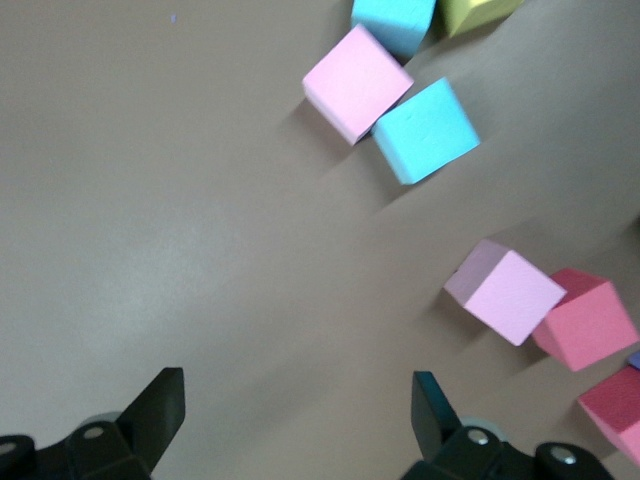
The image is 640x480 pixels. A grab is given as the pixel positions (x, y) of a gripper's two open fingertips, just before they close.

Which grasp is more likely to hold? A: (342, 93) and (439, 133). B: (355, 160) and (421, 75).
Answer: B

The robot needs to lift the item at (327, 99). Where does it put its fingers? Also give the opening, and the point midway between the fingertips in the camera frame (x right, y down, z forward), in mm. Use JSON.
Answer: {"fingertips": [[353, 151], [430, 74]], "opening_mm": 90, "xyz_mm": [58, -112, 329]}

